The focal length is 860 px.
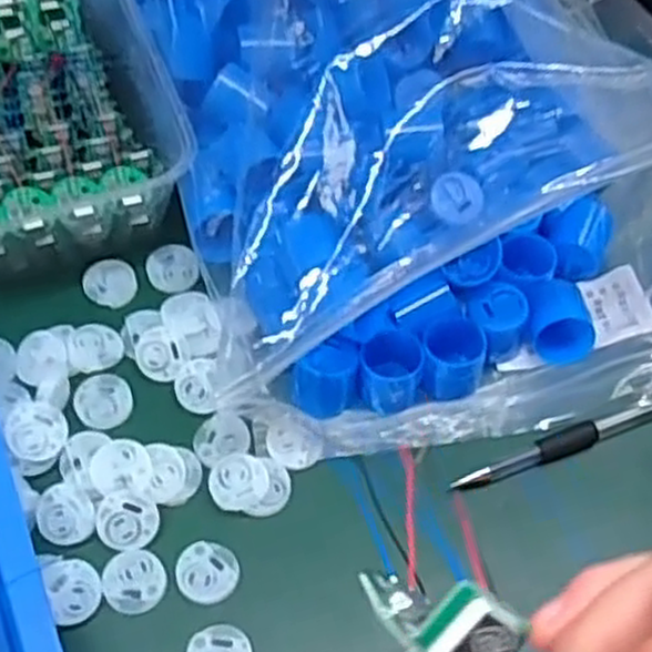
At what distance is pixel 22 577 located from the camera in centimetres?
33.4

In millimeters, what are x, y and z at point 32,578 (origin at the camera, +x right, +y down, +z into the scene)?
(-115, 100, 335)

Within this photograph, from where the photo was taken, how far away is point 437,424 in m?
0.405

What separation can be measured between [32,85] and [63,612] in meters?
0.261

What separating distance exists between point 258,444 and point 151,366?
6.7cm

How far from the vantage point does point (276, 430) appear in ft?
1.305

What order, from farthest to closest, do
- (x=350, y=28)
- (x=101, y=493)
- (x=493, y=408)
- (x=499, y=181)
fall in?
(x=350, y=28) > (x=499, y=181) > (x=493, y=408) > (x=101, y=493)

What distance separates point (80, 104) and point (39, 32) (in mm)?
61

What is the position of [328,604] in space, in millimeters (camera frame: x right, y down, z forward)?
(3, 324, 977)

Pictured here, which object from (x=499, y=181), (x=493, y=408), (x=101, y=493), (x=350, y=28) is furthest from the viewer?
(x=350, y=28)

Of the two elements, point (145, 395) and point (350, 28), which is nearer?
point (145, 395)

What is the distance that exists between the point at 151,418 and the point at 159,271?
0.085 metres

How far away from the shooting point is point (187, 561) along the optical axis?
363 mm

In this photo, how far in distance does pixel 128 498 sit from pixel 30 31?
262 millimetres

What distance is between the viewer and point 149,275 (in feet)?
1.477

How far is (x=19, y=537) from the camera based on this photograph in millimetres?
344

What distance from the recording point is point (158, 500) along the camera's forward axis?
14.80 inches

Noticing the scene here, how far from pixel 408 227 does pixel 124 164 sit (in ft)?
0.478

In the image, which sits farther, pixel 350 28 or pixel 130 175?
pixel 350 28

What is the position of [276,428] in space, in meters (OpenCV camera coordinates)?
(-0.023, 0.048, 0.398)

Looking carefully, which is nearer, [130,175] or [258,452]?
[258,452]

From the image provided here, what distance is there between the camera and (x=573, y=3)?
1.830ft

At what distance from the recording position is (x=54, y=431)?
38.9 cm
